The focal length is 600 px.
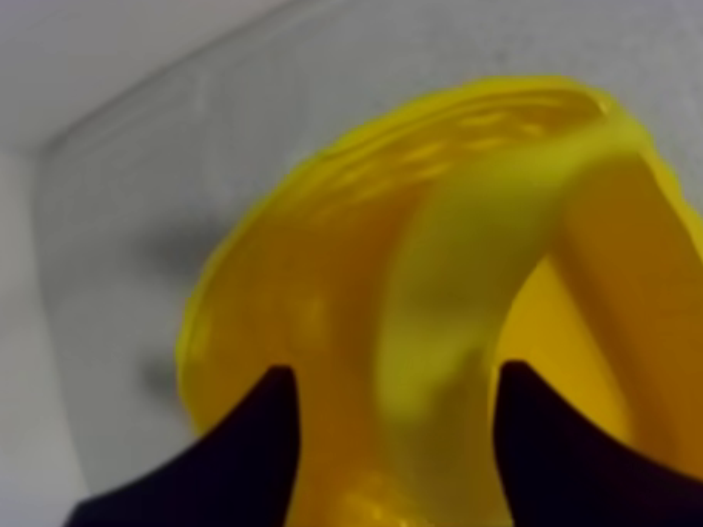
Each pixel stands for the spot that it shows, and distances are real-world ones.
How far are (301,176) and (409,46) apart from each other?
0.489ft

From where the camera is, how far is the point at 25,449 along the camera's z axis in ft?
1.107

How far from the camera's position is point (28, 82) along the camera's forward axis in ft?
1.063

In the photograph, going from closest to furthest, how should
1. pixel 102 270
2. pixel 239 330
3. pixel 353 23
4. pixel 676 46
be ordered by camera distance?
pixel 239 330 < pixel 676 46 < pixel 353 23 < pixel 102 270

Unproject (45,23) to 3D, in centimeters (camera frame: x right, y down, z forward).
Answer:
(-17.4, -13.5, 28.4)

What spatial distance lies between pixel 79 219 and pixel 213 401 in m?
0.217

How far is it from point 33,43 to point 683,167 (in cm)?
36.1

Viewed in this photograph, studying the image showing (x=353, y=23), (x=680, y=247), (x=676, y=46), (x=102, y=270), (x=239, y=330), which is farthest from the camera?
(x=102, y=270)

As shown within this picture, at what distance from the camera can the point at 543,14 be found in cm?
28.2

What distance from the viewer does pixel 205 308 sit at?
200 mm

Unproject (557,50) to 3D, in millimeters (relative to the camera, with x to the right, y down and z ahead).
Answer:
(104, -110, 279)

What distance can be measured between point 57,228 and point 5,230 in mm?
58

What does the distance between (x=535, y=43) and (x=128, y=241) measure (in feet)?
0.851

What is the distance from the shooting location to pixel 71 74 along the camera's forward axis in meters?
0.330

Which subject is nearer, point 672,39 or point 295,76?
point 672,39

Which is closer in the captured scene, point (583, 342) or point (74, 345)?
point (583, 342)

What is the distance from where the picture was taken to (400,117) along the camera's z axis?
0.596ft

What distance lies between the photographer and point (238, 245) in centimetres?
19.6

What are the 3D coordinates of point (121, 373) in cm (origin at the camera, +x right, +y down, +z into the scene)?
(-14.3, 6.7, 34.5)

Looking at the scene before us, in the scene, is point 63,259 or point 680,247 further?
point 63,259

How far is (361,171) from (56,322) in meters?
0.277

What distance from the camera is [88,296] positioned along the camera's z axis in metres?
0.356

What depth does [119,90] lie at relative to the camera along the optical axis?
354mm
